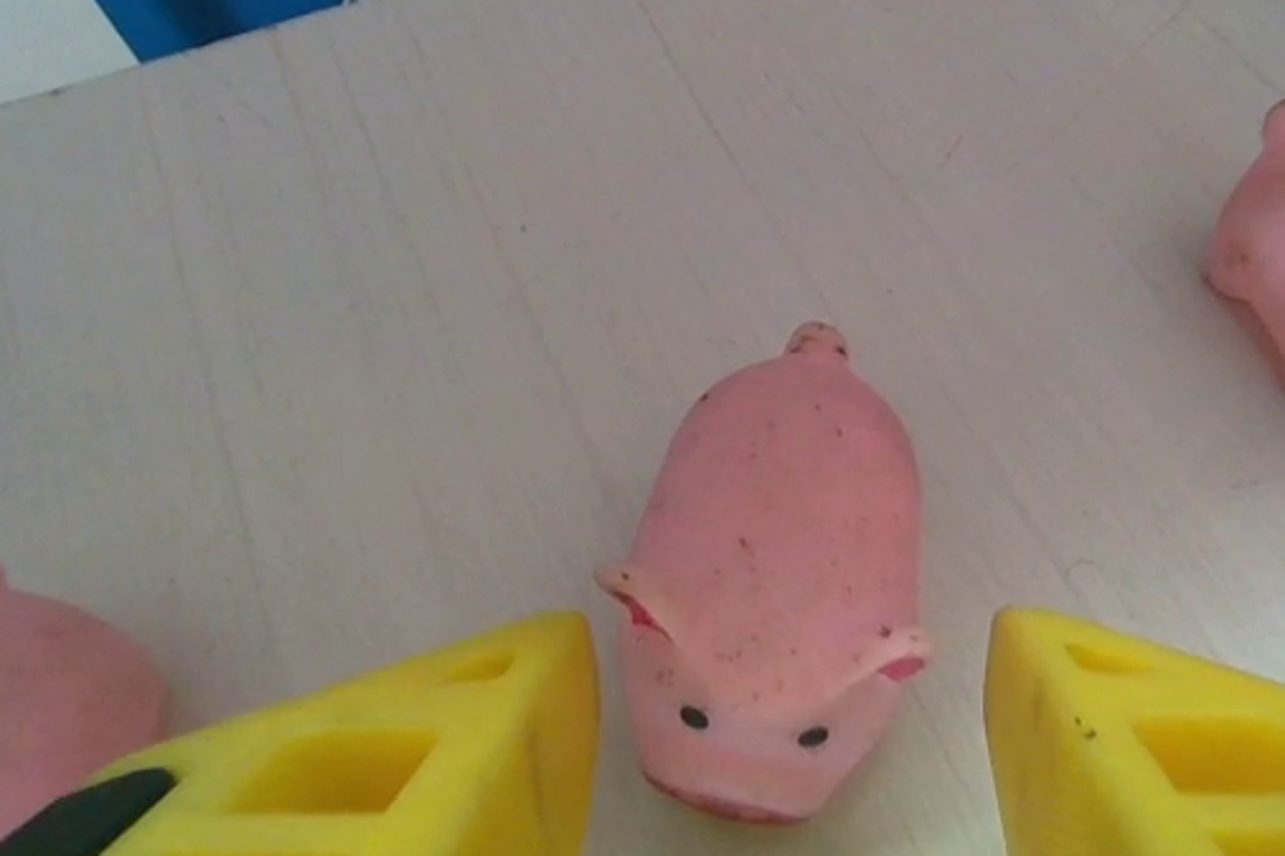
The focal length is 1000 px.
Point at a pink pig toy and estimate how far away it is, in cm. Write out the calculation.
Location: (775, 544)
Opposite edges: (670, 794), (880, 397)
Apparent size = sqrt((880 - 670)**2 + (794 - 397)**2) = 449 px
Actual size ~ 4.6 cm
Distance from the camera = focal length * actual size / apparent size = 1000 * 4.6 / 449 = 10.2 cm
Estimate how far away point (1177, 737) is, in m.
0.070
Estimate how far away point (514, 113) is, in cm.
15.7
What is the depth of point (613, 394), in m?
0.133
